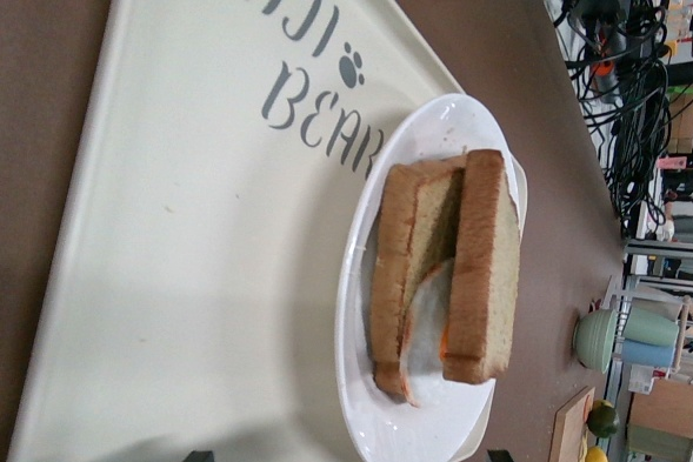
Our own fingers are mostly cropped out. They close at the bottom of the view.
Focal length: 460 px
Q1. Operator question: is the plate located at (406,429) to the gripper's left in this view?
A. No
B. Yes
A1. A

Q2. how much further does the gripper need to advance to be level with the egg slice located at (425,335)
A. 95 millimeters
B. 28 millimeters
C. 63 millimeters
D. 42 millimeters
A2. A

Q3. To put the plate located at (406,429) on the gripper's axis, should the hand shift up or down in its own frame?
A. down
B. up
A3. A

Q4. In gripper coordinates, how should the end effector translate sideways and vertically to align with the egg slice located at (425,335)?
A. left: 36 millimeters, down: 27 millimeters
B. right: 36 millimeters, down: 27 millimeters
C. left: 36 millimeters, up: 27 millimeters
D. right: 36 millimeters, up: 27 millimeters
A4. D

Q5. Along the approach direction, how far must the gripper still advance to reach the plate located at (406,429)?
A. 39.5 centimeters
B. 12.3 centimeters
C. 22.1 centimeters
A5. B

